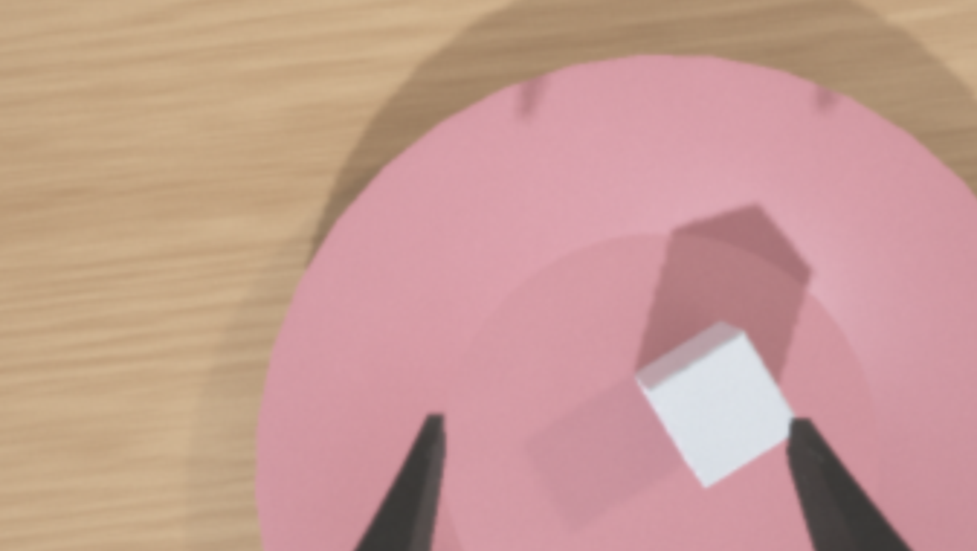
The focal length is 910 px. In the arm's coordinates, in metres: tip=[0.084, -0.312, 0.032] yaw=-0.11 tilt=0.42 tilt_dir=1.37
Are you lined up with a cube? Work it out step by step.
Cube: pixel (717, 401)
Spot straight below the gripper: (592, 383)
Error right in the image ~ 0.023 m
Error up in the image ~ 0.000 m
Image right, in the arm's axes = (cos(yaw), sin(yaw)) = (cos(-0.11), sin(-0.11)) = (0.994, -0.110)
Image up, in the arm's axes = (-sin(yaw), cos(yaw)) = (0.110, 0.994)
Move = error right * image right + error up * image up = 0.023 * (0.994, -0.110) + 0.000 * (0.110, 0.994) = (0.023, -0.003) m
Goal = tip + move = (0.084, -0.312) + (0.023, -0.003) = (0.107, -0.315) m
Distance to move = sqrt(0.023**2 + (-0.003)**2) = 0.023 m
Lined up (within 0.02 m)? 0.023 >= 0.02, so no
